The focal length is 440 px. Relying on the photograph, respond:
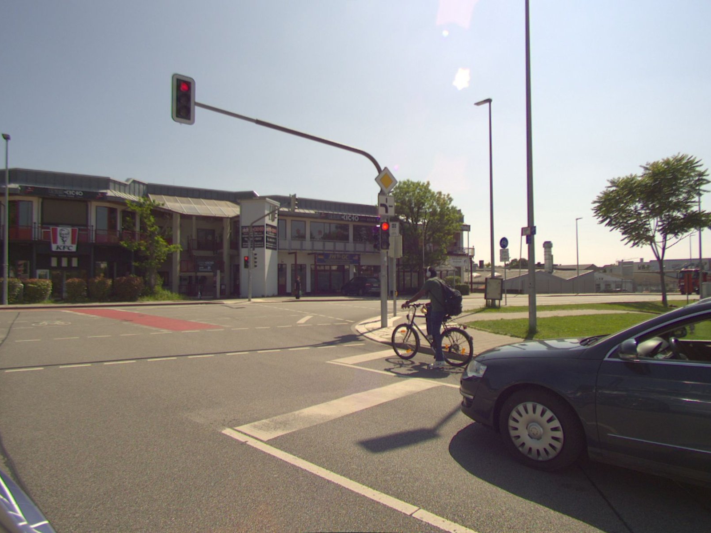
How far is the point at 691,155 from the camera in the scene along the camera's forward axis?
25.8 meters

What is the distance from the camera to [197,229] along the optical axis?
42.3 meters

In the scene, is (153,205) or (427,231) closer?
(153,205)

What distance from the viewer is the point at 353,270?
4422cm

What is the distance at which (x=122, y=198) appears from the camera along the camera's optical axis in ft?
108

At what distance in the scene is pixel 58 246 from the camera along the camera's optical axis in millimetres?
29517

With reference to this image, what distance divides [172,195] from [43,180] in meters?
9.40

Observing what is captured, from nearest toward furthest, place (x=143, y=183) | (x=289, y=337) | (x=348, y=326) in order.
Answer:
(x=289, y=337)
(x=348, y=326)
(x=143, y=183)

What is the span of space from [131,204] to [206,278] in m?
13.3

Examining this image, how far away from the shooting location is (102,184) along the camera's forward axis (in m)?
32.6

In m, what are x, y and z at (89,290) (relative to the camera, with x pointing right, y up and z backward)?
(-16.34, -1.46, -27.26)

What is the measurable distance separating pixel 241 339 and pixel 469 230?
37696 mm

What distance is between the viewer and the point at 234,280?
134 ft

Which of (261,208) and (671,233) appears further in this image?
(261,208)

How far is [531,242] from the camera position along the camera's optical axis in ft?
34.4

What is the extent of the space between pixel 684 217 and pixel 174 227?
3482cm

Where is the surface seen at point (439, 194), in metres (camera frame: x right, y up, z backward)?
(8.01, 6.64, -42.25)

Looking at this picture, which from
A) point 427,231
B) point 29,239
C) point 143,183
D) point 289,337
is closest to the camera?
point 289,337

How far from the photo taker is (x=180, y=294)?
34706 millimetres

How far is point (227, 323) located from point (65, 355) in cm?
624

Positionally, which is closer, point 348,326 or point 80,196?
point 348,326

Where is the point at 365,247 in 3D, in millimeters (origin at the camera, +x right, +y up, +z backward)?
(991, 1801, -43045)

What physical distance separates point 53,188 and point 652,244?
3947 centimetres
